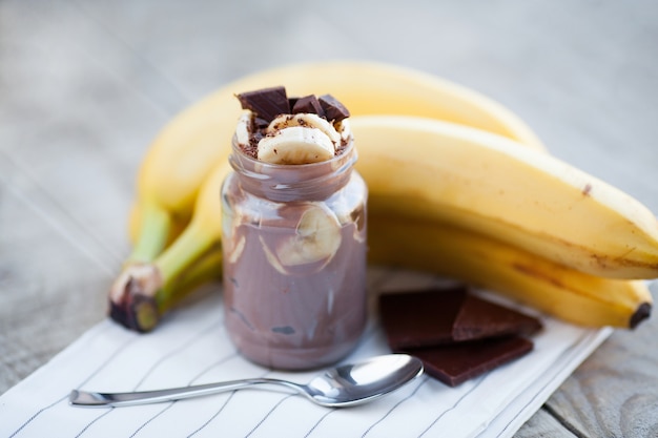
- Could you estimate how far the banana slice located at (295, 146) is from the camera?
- In this image, the depth of the banana slice located at (295, 146) is roughly 41.7cm.
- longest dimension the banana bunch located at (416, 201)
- Taking its longest dimension, the banana bunch located at (416, 201) measures about 21.1cm.
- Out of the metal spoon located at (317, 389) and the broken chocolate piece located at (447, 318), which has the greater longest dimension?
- Regardless of how they appear in the image, the bigger of the metal spoon located at (317, 389) and the broken chocolate piece located at (447, 318) is the metal spoon.
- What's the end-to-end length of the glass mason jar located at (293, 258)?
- Taking its longest dimension, the glass mason jar located at (293, 258) measures about 7.6cm.
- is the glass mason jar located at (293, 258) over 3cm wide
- yes
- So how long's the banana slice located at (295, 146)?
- In the real world, the longest dimension of the banana slice located at (295, 146) is about 2.6cm.
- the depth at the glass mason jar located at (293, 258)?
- The image puts the glass mason jar located at (293, 258) at a depth of 43.8cm.
